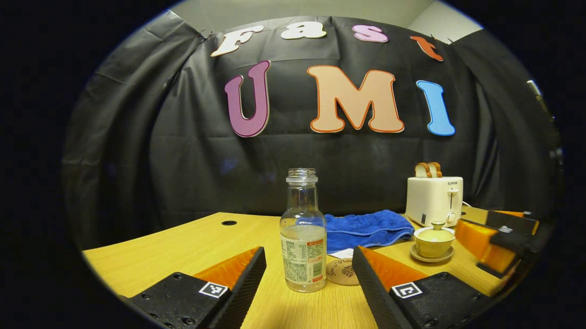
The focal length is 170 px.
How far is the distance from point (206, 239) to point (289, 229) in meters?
0.349

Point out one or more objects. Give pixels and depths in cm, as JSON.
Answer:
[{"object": "teacup", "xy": [434, 239], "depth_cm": 18.3}, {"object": "round cork coaster", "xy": [342, 273], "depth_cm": 21.9}]

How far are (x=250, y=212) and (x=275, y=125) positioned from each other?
1.307ft

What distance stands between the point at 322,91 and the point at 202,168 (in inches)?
22.93

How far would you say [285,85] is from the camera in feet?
1.888

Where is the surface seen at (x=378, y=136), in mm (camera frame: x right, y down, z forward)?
(291, -112, 523)

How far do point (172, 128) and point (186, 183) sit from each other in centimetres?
29.8

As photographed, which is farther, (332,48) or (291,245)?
(332,48)

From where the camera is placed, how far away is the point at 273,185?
2.015ft

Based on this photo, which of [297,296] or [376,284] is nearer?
[376,284]

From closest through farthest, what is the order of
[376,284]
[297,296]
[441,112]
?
[376,284] → [297,296] → [441,112]

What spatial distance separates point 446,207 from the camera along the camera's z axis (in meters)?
0.290

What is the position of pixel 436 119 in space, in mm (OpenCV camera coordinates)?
(559, -218, 477)

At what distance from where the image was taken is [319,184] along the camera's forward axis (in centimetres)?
57.4

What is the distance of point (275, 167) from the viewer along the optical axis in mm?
605

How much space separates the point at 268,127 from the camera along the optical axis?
0.593 meters

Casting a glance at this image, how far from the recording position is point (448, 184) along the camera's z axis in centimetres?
29.4

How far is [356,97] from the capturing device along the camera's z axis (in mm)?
524
